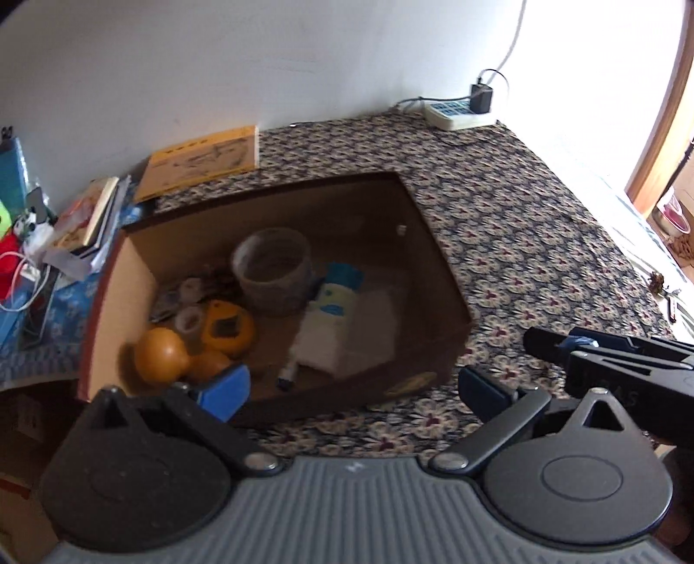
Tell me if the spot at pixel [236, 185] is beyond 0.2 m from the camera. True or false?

True

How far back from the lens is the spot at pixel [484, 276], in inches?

Looks like 15.0 in.

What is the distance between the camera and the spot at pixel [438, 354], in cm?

The depth is 23.6 cm.

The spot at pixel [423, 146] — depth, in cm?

I'd say 56.9 cm.

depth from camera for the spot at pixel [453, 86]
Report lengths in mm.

Around 639 mm.

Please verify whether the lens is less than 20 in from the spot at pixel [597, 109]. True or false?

False

